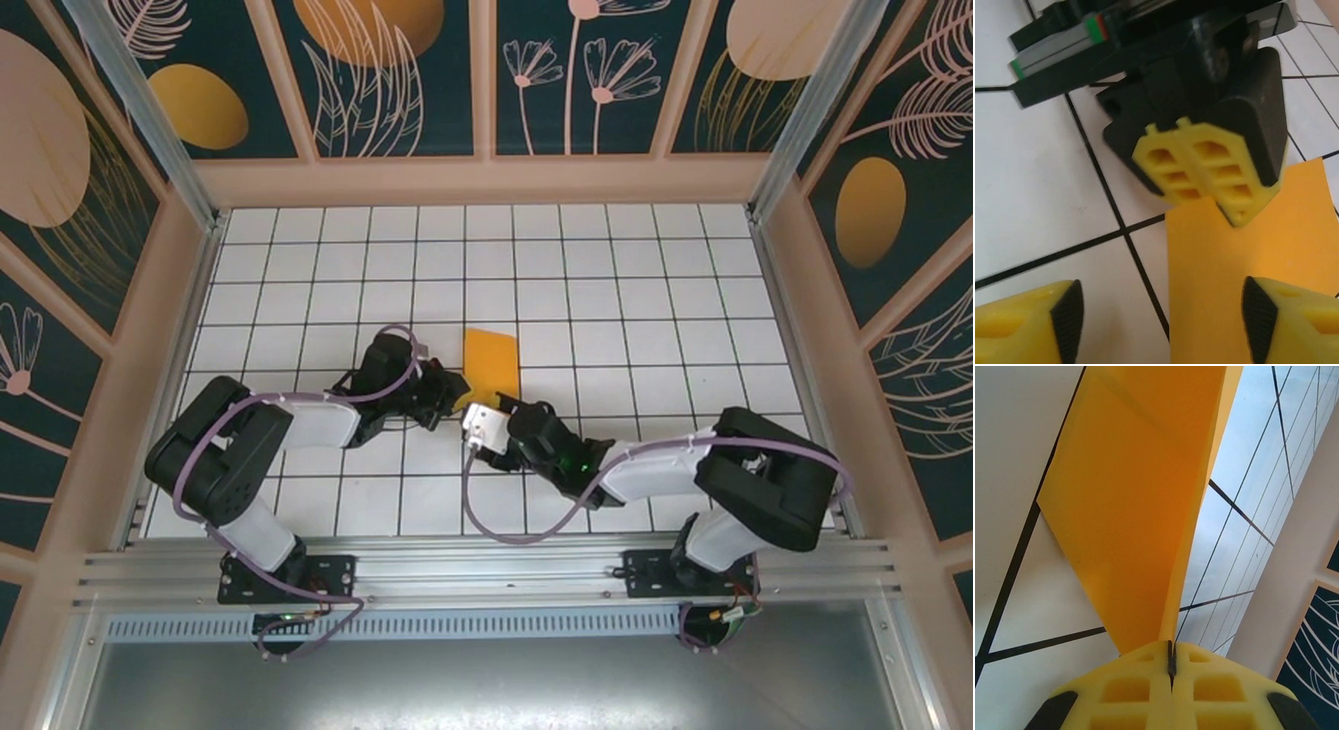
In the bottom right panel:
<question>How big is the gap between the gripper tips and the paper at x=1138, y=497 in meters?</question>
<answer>My estimate: 0.052 metres.</answer>
